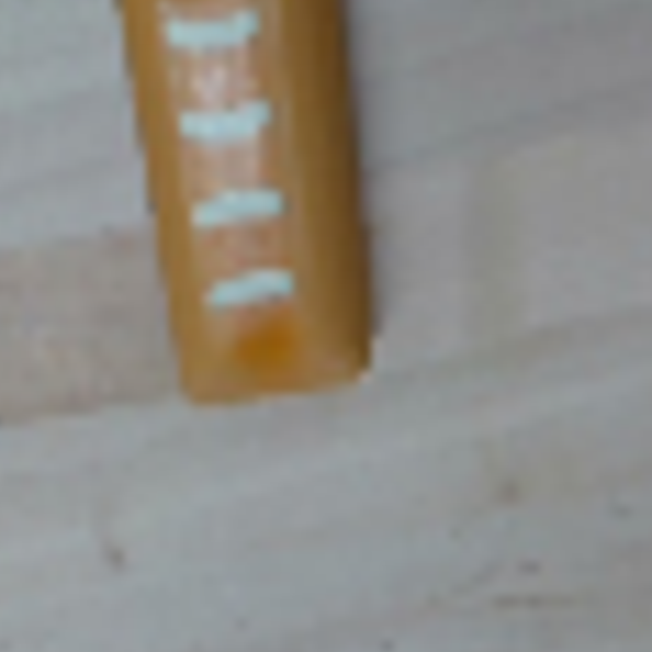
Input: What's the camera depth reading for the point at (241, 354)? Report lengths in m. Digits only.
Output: 0.308
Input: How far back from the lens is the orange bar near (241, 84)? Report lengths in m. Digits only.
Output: 0.290
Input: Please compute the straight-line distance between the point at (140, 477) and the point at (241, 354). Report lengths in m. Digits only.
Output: 0.047
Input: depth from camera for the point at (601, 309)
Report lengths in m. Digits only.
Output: 0.325
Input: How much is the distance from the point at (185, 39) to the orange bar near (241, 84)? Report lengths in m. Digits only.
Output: 0.013
